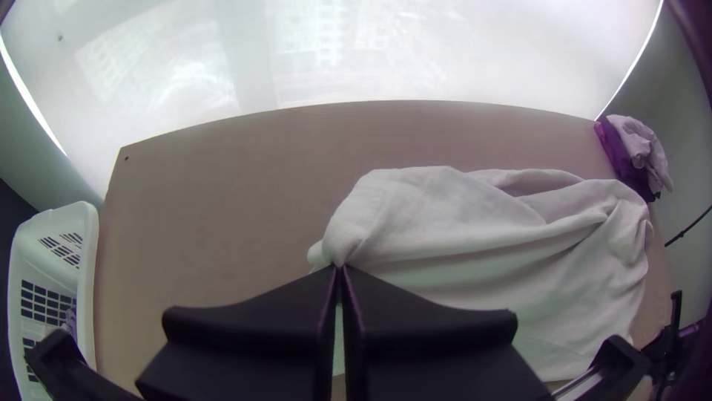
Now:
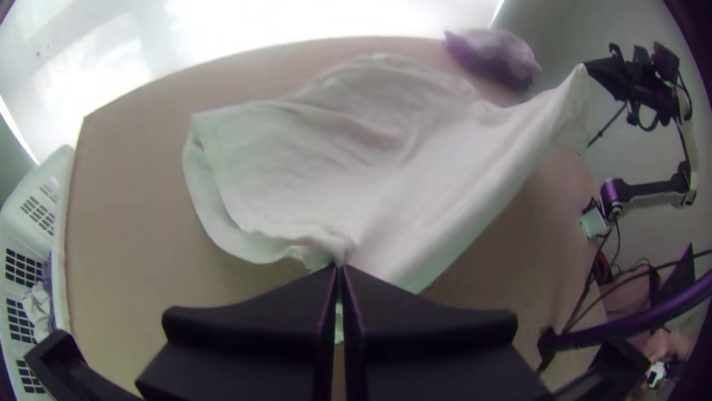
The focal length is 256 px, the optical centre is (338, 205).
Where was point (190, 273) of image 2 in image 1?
out of view
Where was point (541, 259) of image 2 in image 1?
out of view
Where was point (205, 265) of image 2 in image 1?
out of view
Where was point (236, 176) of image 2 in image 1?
out of view
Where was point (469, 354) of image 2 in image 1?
on the gripper
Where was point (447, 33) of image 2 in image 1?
[601, 116]
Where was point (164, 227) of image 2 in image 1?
out of view
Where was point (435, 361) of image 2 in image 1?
on the gripper
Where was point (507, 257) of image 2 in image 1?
out of view
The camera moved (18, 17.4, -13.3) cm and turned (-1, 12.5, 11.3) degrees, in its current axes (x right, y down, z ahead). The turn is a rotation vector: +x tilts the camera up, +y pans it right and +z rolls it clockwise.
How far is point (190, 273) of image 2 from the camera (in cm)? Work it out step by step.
In image 1: out of view, so can't triangulate
Depth by eye ≈ 24.3 cm
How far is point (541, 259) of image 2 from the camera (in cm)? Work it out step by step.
In image 1: out of view, so can't triangulate
Depth by eye ≈ 32.1 cm
